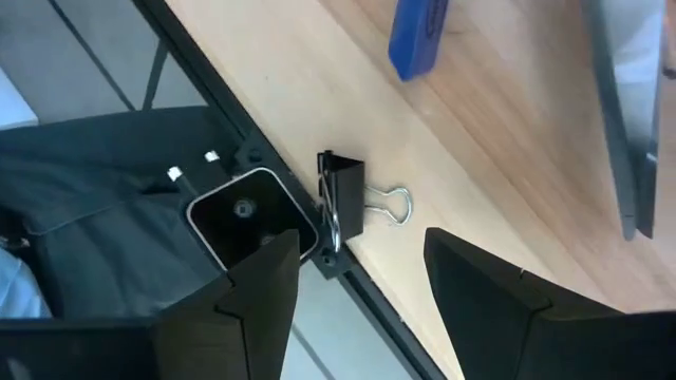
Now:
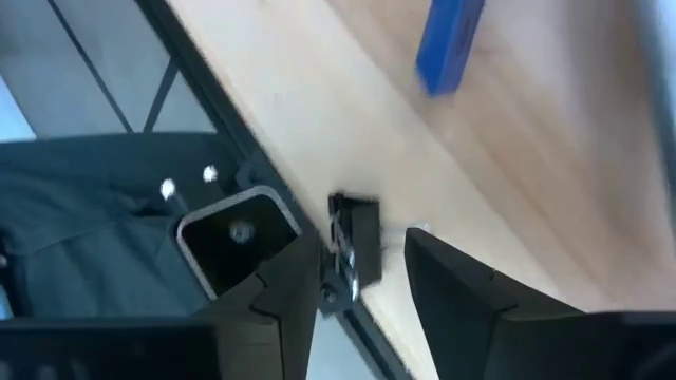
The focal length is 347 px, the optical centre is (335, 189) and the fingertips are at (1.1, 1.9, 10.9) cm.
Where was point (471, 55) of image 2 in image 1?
[442, 39]
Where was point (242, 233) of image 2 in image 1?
[245, 210]
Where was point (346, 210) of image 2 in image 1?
[333, 172]
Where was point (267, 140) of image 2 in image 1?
[259, 115]
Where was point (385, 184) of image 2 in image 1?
[369, 148]
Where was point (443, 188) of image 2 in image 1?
[423, 156]
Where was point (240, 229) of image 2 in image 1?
[243, 206]
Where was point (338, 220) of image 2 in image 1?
[325, 177]
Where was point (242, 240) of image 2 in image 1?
[246, 215]
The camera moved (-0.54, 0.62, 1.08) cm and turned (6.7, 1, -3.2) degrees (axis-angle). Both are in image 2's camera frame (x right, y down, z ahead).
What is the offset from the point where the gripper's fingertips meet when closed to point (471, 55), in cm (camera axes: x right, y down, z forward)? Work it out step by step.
Match in image 1: (442, 39)
Lens distortion: small
Without the rotation = (442, 39) rotated by (-6.7, -1, 3.2) degrees = (438, 91)
Parallax in y = 91 - 55 = 36 px
Pixels from centre = 91 - 189 = -98 px
Depth = (focal length · move down - pixels from centre · move ahead) / parallax = (347 · 0.62 - (-98) · 1.08) / 36 = (215.14 - (-105.84)) / 36 = 320.98 / 36 = 8.9 cm
Right of the camera = (x - centre x) · depth / focal length = (471 - 335) · 8.9 / 347 = 3.5 cm
Down from the camera = (y - centre y) · depth / focal length = (55 - 189) · 8.9 / 347 = -3.4 cm
Offset = (right, down, depth) - fingertips = (3.5, -3.4, 8.9) - (1.1, 1.9, 10.9) = (2.4, -5.3, -2.0) cm
Between the fingers? no
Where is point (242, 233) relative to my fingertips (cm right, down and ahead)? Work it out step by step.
Match in image 1: (245, 210)
Lens distortion: small
Without the rotation = (245, 210) rotated by (-6.7, -1, 3.2) degrees = (235, 246)
Parallax in y = 246 - 233 = 13 px
Pixels from centre = 246 - 189 = 57 px
Depth = (focal length · move down - pixels from centre · move ahead) / parallax = (347 · 0.62 - 57 · 1.08) / 13 = (215.14 - 61.56) / 13 = 153.58 / 13 = 11.8 cm
Right of the camera = (x - centre x) · depth / focal length = (242 - 335) · 11.8 / 347 = -3.2 cm
Down from the camera = (y - centre y) · depth / focal length = (233 - 189) · 11.8 / 347 = 1.5 cm
Offset = (right, down, depth) - fingertips = (-3.2, 1.5, 11.8) - (1.1, 1.9, 10.9) = (-4.3, -0.4, 0.9) cm
Between the fingers? maybe
